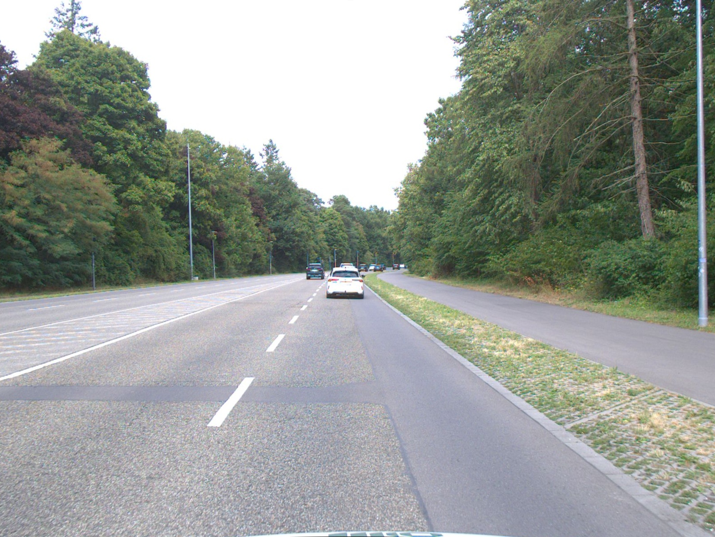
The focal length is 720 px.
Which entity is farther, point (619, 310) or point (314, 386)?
point (619, 310)

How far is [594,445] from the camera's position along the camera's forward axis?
6.45 metres

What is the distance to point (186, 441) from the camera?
6.33 m

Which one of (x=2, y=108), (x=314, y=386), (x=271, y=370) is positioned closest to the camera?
(x=314, y=386)

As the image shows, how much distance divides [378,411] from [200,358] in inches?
197

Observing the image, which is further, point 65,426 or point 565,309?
point 565,309

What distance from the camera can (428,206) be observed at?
79.9 m

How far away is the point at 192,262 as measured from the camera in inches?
3030

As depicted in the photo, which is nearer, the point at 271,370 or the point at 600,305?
the point at 271,370

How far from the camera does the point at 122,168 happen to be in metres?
54.0

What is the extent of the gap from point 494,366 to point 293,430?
17.1ft

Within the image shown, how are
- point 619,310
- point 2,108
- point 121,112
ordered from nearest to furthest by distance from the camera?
point 619,310, point 2,108, point 121,112

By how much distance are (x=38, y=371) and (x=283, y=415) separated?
4.81 meters

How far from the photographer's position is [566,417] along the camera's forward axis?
24.9 feet

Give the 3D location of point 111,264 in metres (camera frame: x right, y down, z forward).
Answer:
(-18.94, -0.31, 55.22)

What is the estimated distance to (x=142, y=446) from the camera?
241 inches

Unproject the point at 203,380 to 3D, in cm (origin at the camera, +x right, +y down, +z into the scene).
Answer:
(-206, 143, 965)

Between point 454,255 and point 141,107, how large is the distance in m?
27.1

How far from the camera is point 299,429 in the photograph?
686 centimetres

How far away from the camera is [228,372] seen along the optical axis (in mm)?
10286

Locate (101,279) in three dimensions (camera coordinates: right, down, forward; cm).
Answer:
(-1889, 77, 5294)

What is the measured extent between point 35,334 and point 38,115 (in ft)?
104

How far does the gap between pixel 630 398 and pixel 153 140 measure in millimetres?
53370
